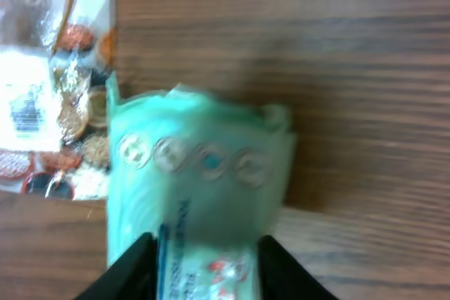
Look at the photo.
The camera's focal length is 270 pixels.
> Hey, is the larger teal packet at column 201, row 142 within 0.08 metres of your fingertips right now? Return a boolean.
True
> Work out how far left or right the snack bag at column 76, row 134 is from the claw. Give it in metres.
Roughly 0.061 metres to the left for the snack bag at column 76, row 134.
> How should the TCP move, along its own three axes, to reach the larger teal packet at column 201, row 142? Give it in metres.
The fingertips will meet the larger teal packet at column 201, row 142 after a gripper-frame move of 0.004 metres to the left, 0.037 metres up and 0.008 metres forward.
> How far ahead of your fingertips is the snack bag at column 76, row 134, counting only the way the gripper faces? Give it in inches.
1.5 inches or so.
